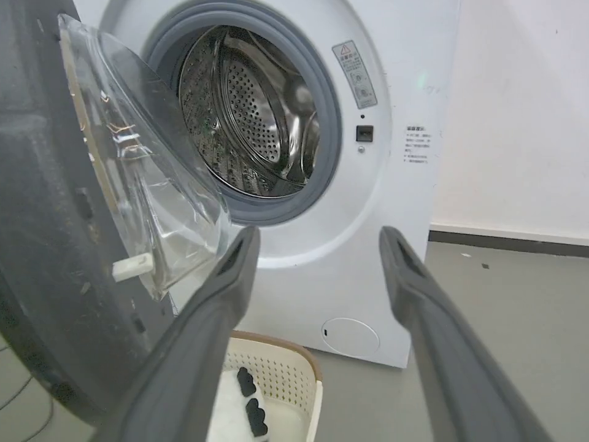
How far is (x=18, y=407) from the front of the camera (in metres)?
0.618

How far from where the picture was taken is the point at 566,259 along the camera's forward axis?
835 mm

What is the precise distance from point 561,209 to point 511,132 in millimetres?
280

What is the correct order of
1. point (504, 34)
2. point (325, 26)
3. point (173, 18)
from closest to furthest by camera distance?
1. point (325, 26)
2. point (173, 18)
3. point (504, 34)

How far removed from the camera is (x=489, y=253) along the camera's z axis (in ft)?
2.957

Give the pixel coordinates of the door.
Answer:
(3, 185)

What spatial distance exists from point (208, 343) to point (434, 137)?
0.361 m

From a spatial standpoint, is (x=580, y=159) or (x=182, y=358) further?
(x=580, y=159)

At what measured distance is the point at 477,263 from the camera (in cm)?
86.3

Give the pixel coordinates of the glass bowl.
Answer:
(150,185)

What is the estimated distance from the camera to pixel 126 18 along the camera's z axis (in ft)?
1.446

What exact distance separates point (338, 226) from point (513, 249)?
74.7 centimetres

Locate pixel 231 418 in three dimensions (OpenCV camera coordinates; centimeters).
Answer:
(-9.2, 28.9, 44.2)

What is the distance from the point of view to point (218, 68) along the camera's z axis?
0.816 m

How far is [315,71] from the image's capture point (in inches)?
14.94

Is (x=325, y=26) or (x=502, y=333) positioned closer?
(x=325, y=26)

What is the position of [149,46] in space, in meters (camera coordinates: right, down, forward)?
(-0.214, -0.258, 0.449)

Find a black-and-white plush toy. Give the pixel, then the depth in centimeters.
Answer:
(229, 411), 44.9 centimeters

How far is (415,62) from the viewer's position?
32.2 cm

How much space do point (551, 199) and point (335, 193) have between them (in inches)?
29.16

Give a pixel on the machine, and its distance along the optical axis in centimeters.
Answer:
(401, 185), 39.5 centimeters
